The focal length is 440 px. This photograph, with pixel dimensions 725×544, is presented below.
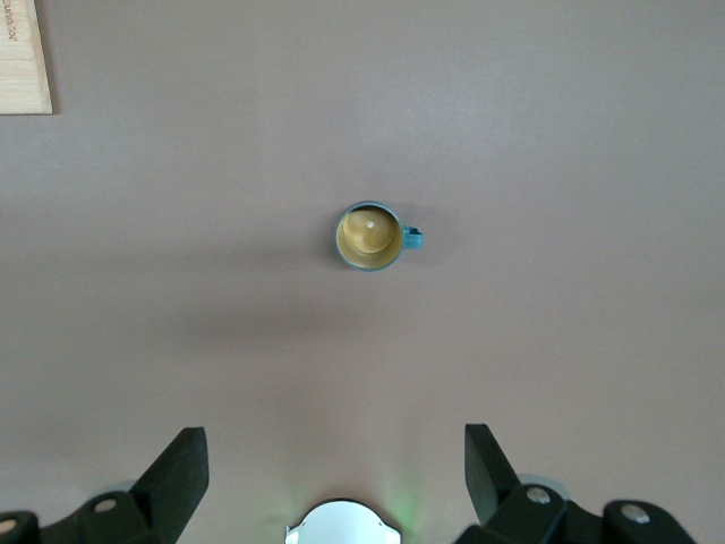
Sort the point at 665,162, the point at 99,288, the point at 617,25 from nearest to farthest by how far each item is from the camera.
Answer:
the point at 617,25 < the point at 665,162 < the point at 99,288

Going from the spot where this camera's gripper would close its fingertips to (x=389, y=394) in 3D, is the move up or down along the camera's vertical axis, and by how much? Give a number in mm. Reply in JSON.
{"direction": "down", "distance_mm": 124}

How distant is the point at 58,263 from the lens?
630 millimetres

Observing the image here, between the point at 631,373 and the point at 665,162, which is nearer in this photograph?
the point at 665,162

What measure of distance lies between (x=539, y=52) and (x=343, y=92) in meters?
0.254

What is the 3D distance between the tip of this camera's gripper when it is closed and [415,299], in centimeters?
47.4

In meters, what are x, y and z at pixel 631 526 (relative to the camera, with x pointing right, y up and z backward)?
(0.056, -0.053, -0.091)

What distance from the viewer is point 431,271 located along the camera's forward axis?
2.034 feet

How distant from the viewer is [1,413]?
2.257 ft

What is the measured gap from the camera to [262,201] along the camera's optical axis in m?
0.604

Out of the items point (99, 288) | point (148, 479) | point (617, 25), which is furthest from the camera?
point (99, 288)

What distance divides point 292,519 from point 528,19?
2.670 ft

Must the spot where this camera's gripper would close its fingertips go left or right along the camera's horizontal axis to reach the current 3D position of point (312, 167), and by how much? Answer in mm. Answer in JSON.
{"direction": "left", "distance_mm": 61}

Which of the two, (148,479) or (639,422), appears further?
(639,422)

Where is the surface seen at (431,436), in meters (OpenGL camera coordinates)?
(0.102, -0.253, -0.679)

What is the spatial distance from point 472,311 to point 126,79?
56.6cm

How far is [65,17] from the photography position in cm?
55.7

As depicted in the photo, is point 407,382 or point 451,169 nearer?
point 451,169

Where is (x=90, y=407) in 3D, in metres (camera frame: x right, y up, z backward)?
(-0.433, -0.210, -0.683)

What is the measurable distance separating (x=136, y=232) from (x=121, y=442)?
1.128ft

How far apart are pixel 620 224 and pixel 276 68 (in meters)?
0.506

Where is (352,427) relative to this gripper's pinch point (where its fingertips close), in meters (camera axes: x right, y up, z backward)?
(-0.009, -0.179, -0.515)

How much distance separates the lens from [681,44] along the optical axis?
54.5cm

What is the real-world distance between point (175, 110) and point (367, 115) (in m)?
0.257

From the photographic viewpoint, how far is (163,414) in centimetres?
68.2

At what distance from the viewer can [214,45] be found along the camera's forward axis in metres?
0.561

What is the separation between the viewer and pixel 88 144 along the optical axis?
1.942ft
